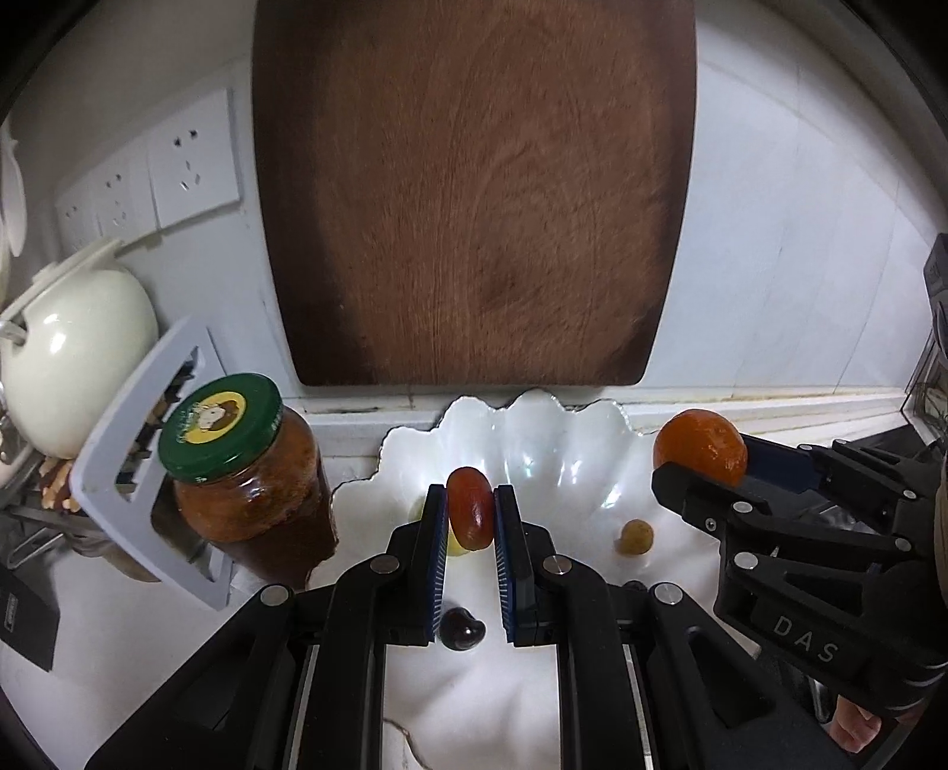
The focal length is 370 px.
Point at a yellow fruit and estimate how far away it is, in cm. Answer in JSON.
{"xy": [635, 537], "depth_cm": 23.5}
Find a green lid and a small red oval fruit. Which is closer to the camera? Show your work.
Green lid: pixel (223, 426), depth ≈ 15.9 cm
Small red oval fruit: pixel (469, 513), depth ≈ 10.9 cm
Comparison: 10.9 < 15.9
Closer to the camera: small red oval fruit
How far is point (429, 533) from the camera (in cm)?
8.6
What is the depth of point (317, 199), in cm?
17.5
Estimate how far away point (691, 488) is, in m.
0.113
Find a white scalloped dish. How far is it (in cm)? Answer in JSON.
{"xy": [532, 438], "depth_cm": 29.9}
